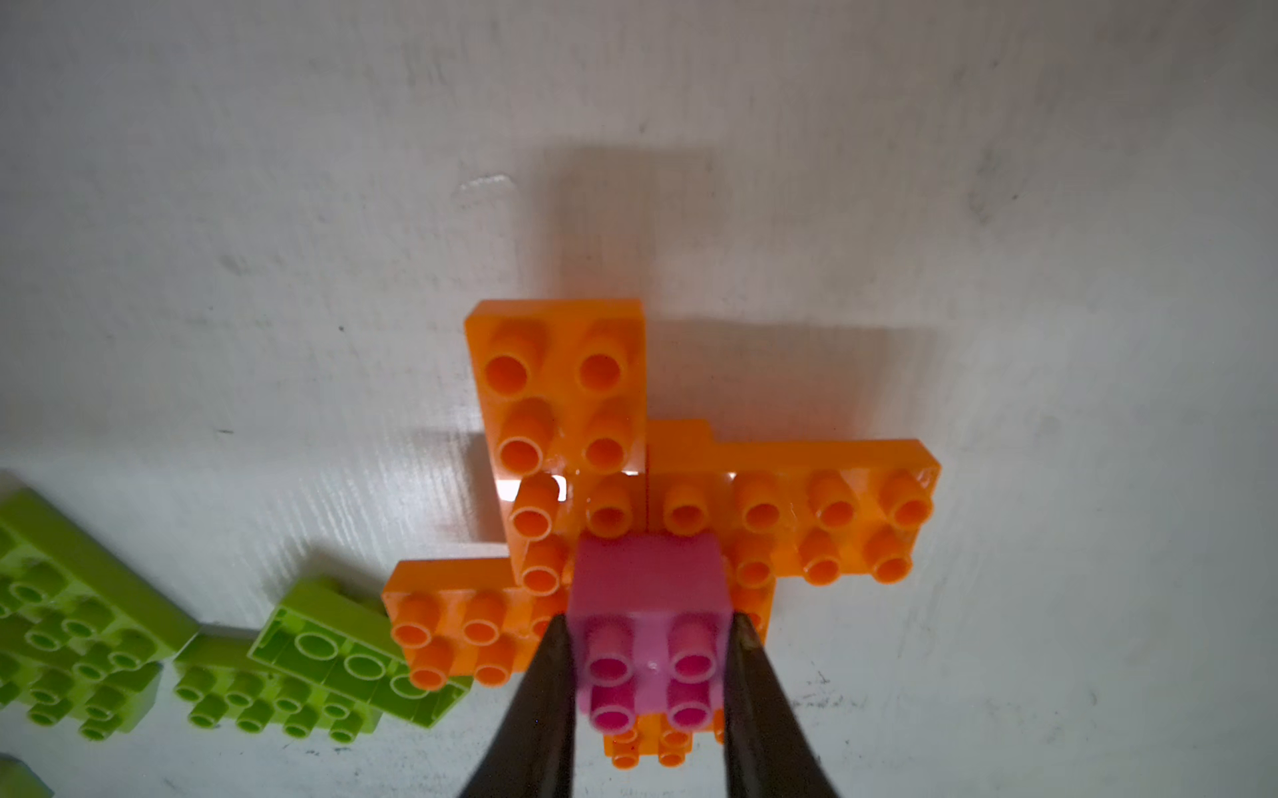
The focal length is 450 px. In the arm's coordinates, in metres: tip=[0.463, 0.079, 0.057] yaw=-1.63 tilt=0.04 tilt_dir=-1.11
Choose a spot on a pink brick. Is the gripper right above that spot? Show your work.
Pink brick: pixel (649, 573)
Going straight down, the gripper lands at: (651, 645)
Error right in the picture ≈ -0.001 m
Error up in the picture ≈ 0.015 m
Picture right, in the arm's axes = (cos(yaw), sin(yaw)) = (cos(-1.63), sin(-1.63)) = (-0.059, -0.998)
Picture up, in the arm's axes = (-sin(yaw), cos(yaw)) = (0.998, -0.059)
Move = error right × picture right + error up × picture up = -0.001 × (-0.059, -0.998) + 0.015 × (0.998, -0.059) = (0.015, 0.000) m
New position = tip + move = (0.463, 0.079) + (0.015, 0.000) = (0.478, 0.079) m
Distance to move = √(0.015² + 0.000²) = 0.015 m
Lined up (within 0.02 m)? 0.015 < 0.02, so yes
